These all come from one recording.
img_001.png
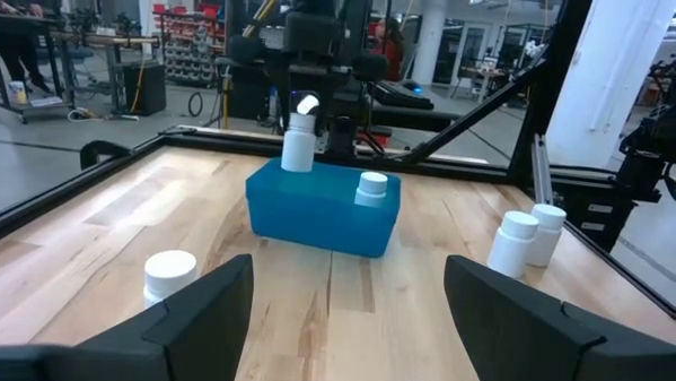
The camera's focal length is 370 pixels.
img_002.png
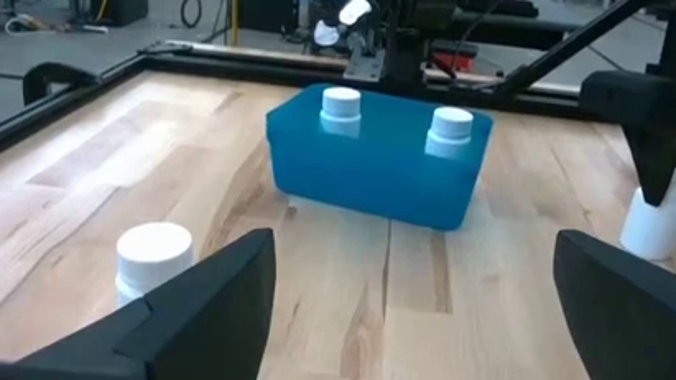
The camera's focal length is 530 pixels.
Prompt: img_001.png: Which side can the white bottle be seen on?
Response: right

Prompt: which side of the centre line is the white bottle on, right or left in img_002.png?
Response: left

